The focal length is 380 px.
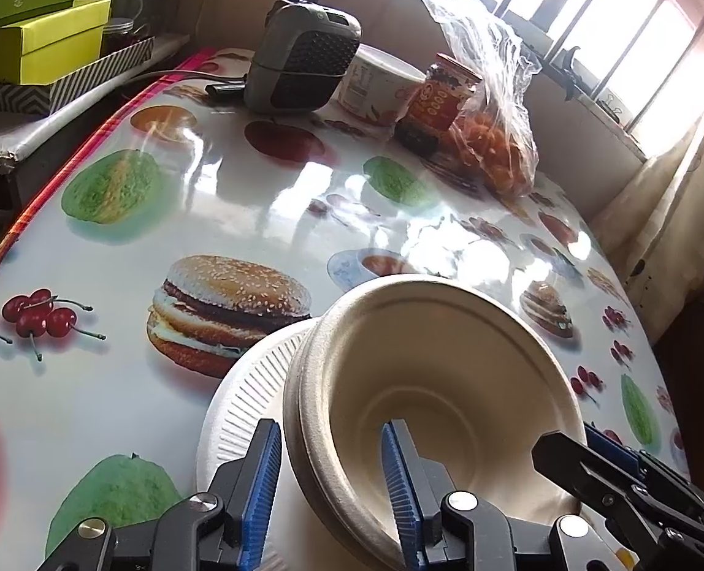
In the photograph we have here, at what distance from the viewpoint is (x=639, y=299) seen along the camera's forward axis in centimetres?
60.1

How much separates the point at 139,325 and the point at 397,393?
0.445 feet

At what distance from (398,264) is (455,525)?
0.233 meters

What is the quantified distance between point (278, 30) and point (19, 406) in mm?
356

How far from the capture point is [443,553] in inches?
2.38

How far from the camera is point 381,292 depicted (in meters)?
0.151

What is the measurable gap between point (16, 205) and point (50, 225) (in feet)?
0.592

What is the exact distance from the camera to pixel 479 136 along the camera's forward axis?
47.6 cm

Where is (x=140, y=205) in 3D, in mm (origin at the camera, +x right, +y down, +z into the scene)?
(-142, -59, 225)

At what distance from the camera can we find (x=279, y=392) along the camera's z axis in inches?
6.70

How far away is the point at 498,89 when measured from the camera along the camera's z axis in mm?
474

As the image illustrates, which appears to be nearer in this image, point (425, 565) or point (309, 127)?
point (425, 565)

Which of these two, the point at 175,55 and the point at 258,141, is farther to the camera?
the point at 175,55

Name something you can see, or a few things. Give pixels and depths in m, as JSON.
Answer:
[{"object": "fruit-print bench", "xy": [208, 218], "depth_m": 0.241}]

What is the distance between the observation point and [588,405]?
289mm

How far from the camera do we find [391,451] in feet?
0.321

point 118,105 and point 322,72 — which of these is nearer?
point 322,72

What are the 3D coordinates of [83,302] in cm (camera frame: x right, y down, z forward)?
(-14.4, 0.5, 16.6)
